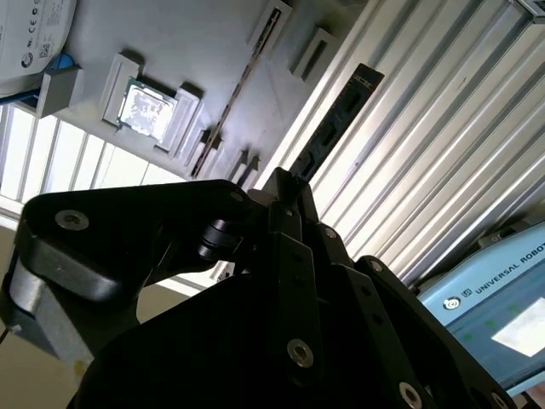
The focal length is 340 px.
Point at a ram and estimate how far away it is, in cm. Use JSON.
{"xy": [340, 115], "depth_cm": 13.6}
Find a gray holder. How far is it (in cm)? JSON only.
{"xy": [188, 109], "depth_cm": 25.7}
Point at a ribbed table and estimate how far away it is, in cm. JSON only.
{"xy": [443, 128], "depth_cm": 28.0}
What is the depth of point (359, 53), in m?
0.25
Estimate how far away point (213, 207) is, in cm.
10.0
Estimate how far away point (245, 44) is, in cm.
24.3
